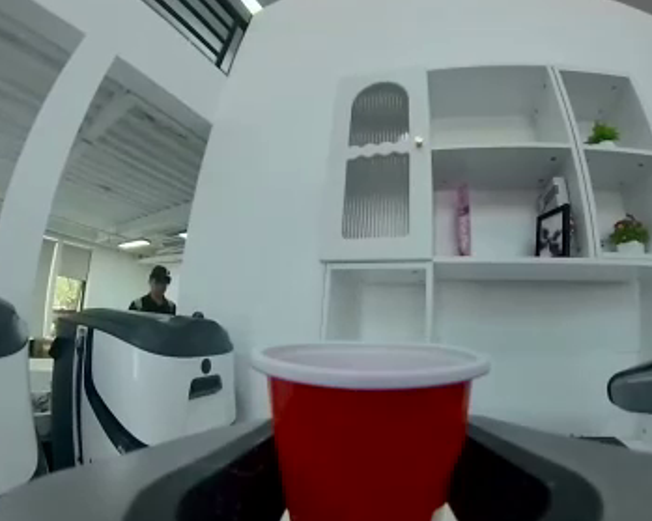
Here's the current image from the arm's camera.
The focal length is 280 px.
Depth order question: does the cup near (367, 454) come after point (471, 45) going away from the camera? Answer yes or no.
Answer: no
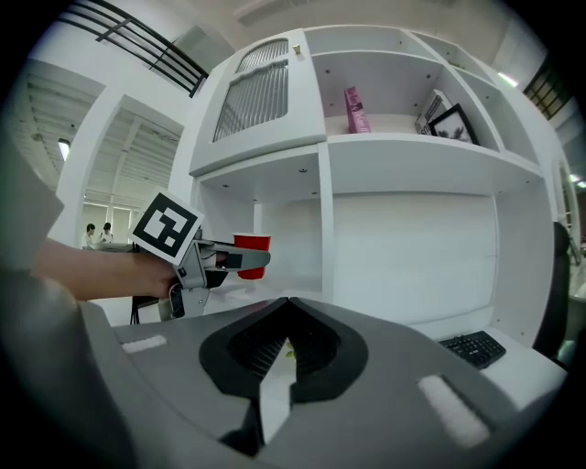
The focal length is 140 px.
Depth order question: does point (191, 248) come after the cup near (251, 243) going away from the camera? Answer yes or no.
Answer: no
